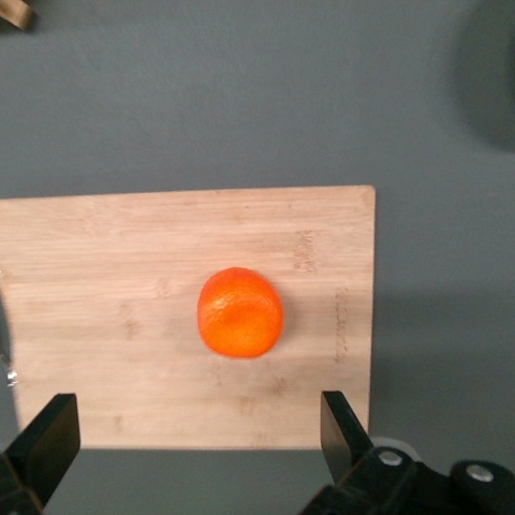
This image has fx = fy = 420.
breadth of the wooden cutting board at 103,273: 32.9 centimetres
